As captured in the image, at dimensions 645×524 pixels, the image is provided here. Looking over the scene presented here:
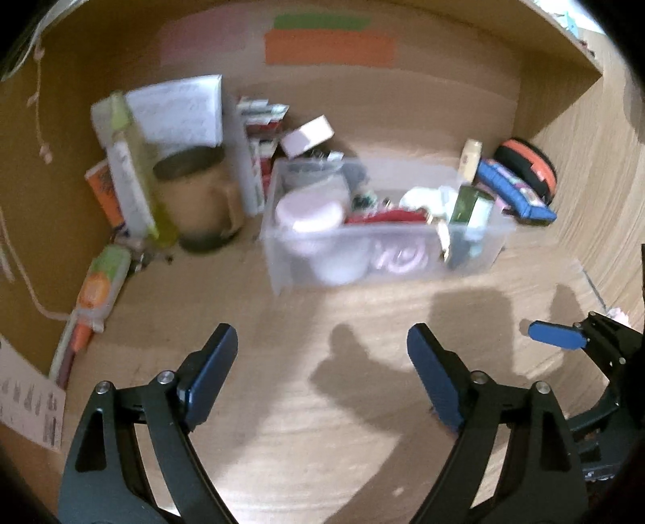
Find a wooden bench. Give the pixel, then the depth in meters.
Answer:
(323, 423), 0.147 meters

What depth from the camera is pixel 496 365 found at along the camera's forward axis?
0.170 metres

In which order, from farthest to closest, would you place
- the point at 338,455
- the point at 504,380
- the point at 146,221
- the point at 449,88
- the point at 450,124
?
the point at 450,124 → the point at 449,88 → the point at 146,221 → the point at 504,380 → the point at 338,455

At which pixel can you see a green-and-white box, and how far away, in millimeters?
[472,209], 201 millimeters

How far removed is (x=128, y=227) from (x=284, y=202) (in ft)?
0.863

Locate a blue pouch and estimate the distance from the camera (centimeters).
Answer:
(515, 194), 31.2 centimeters

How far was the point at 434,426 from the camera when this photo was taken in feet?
0.456

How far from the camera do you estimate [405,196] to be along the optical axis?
11.47 inches

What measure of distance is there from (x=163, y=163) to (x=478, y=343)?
0.372 meters

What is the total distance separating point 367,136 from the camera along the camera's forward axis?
1.278 feet

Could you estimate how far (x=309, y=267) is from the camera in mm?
214

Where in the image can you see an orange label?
(100,290)

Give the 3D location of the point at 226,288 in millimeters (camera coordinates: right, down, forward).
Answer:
(-99, 28, 240)

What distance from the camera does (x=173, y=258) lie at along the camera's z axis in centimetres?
27.1

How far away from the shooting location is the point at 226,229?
268 mm

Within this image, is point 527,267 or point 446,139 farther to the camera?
point 446,139

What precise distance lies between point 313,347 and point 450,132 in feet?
1.494

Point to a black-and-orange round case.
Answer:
(527, 165)

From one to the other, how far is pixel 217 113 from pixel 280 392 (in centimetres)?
24.1

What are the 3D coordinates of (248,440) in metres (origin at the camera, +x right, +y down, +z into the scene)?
(-0.052, 0.126, 0.134)

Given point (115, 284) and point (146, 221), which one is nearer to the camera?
point (115, 284)

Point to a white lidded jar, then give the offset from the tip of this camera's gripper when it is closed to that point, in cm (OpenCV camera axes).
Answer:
(311,211), offset (-0.9, -7.7, 7.6)

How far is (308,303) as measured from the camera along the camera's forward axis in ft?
0.748
